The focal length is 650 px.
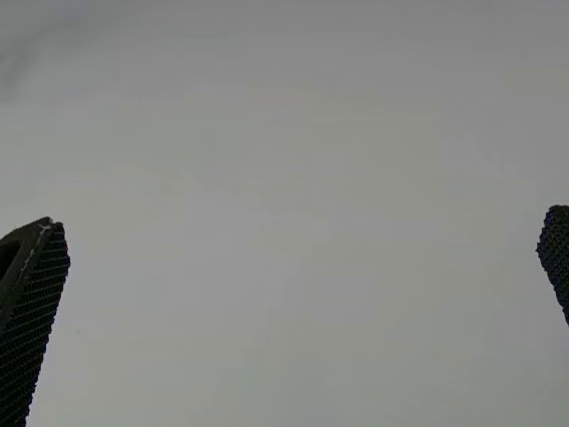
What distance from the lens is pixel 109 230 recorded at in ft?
1.236

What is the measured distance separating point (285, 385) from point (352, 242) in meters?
0.102

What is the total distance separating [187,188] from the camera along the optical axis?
40.6 centimetres

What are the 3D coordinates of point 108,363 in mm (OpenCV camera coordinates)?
(-83, 71, 300)

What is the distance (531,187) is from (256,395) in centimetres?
21.4

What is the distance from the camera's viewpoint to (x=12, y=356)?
0.304 feet

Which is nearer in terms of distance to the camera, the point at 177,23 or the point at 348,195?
the point at 348,195

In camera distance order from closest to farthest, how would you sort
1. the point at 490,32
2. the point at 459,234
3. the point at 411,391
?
1. the point at 411,391
2. the point at 459,234
3. the point at 490,32

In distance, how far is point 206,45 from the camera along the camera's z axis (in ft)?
1.882

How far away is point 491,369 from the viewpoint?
0.947ft

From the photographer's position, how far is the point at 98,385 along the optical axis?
0.290 m

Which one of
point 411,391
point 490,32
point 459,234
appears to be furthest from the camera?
point 490,32

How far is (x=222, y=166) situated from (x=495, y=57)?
24.6 cm

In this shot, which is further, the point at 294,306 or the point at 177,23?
the point at 177,23

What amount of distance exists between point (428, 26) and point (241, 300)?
353 mm

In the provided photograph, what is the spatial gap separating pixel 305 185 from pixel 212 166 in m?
0.065

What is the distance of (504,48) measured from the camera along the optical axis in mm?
540

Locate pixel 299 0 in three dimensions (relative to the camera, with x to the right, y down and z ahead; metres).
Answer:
(0.013, -0.204, 0.644)

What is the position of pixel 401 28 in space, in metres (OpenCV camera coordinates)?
(0.099, -0.157, 0.577)

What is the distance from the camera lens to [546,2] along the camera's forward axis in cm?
60.6

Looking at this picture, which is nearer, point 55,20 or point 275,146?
point 275,146

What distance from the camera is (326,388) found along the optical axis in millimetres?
284

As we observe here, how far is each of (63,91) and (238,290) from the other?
0.274m
